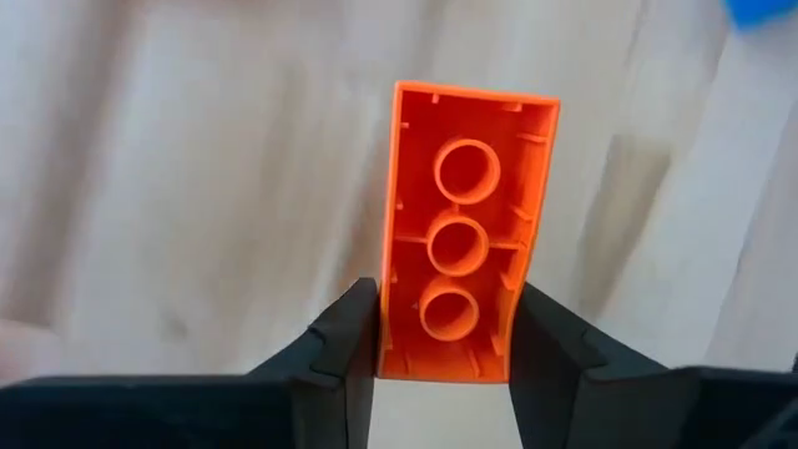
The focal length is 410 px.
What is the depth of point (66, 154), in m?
0.132
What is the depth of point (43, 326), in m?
0.135
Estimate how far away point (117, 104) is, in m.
0.133
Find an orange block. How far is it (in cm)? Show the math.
Position in the image: (471, 136)
Endpoints: (451, 380), (477, 90)
Size in pixels = √((477 - 451)² + (380 - 90)²) = 291 px
Actual size ≈ 6.4 cm
Depth = focal length × actual size / size in pixels = 410 × 6.4 / 291 = 9.0 cm
